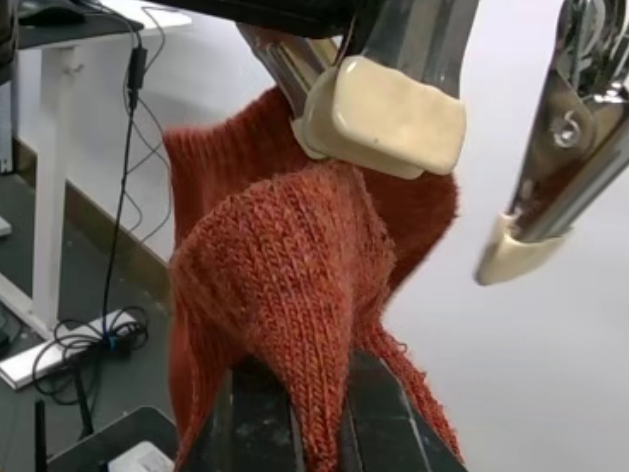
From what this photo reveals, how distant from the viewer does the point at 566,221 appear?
0.131m

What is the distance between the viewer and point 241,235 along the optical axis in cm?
8.2

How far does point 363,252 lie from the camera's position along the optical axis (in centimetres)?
9.6

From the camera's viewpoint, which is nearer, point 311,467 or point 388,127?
point 311,467

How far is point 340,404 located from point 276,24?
6.2cm

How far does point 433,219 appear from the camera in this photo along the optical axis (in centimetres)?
13.4

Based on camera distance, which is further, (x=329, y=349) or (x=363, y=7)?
(x=363, y=7)

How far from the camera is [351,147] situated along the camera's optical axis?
4.08 inches

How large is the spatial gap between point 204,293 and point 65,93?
109.9 cm

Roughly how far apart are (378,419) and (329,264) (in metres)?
0.021

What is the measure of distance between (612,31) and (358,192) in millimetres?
49

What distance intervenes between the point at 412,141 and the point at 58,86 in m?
1.074

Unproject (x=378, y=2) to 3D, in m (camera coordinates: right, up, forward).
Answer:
(0.009, 0.034, 0.103)

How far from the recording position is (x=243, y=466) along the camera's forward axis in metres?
0.063

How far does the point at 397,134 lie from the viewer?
0.343ft

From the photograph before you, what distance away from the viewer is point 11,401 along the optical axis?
1114mm

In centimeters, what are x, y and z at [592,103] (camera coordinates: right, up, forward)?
(4.5, 2.1, 11.6)

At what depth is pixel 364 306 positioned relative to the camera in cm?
9.3

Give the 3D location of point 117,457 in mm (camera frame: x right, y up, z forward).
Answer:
(-318, -357, 1029)

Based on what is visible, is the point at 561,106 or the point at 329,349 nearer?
the point at 329,349

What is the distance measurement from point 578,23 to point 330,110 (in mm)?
43
